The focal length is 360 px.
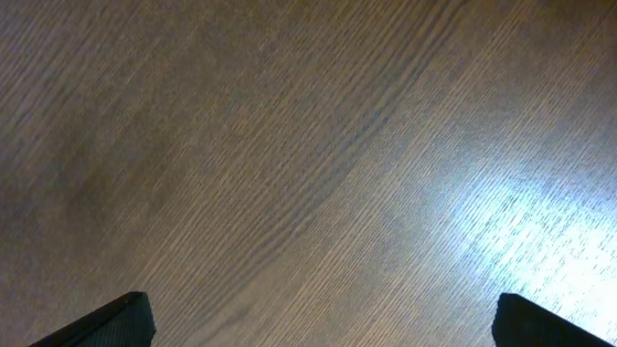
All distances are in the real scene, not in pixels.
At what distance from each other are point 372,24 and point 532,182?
15.8 centimetres

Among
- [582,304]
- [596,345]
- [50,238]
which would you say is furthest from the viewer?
[582,304]

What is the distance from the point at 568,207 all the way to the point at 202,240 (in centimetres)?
26.0

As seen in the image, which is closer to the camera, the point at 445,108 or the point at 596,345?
the point at 596,345

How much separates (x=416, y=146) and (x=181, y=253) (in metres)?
0.173

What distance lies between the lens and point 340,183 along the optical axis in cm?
24.1

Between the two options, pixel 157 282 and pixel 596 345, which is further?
pixel 157 282

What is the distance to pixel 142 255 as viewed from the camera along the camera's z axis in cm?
23.6

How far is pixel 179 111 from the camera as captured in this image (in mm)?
234

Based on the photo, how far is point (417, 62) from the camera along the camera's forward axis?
24.2 cm

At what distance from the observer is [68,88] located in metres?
0.229

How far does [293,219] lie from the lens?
0.788 ft

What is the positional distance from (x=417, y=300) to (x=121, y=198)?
21.0 cm

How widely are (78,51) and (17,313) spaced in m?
0.172

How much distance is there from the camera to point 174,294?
23.8cm

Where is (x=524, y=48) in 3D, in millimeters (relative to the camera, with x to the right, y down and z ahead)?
(152, -88, 246)

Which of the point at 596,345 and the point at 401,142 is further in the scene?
the point at 401,142

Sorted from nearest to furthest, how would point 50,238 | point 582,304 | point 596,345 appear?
point 596,345 < point 50,238 < point 582,304

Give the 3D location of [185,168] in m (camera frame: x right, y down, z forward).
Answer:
(-0.080, -0.003, 0.235)

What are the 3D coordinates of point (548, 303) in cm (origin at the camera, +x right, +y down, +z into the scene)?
(17.6, 9.5, 25.4)

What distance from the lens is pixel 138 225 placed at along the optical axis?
9.25 inches

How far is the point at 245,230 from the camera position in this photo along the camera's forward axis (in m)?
0.239

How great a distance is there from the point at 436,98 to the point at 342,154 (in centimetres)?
7.5
